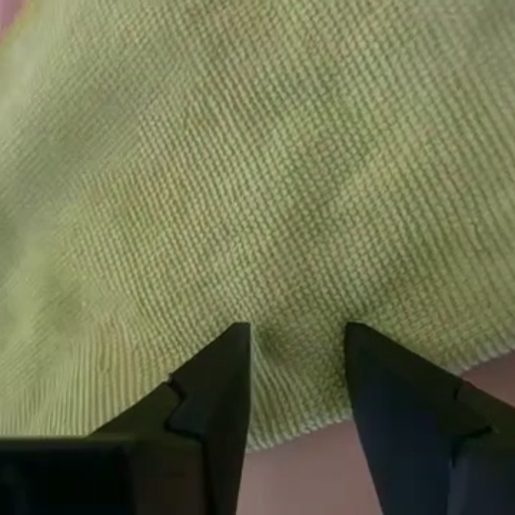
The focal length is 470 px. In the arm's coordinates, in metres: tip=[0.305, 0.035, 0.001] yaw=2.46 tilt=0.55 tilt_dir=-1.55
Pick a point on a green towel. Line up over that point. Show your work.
Green towel: at (414, 166)
Going straight down, the gripper lands at: (300, 342)
Offset right in the image ~ 0.027 m
Offset up in the image ~ 0.038 m
Image right, in the arm's axes = (cos(yaw), sin(yaw)) = (cos(2.46), sin(2.46)) = (-0.777, 0.630)
Image up, in the arm's axes = (-sin(yaw), cos(yaw)) = (-0.630, -0.777)
Move = offset right * image right + offset up * image up = 0.027 * (-0.777, 0.630) + 0.038 * (-0.630, -0.777) = (-0.045, -0.013) m
Goal = tip + move = (0.305, 0.035) + (-0.045, -0.013) = (0.260, 0.022) m
Distance to move = sqrt((-0.045)**2 + (-0.013)**2) = 0.047 m
Lined up before moving (within 0.02 m)? 0.047 >= 0.02, so no
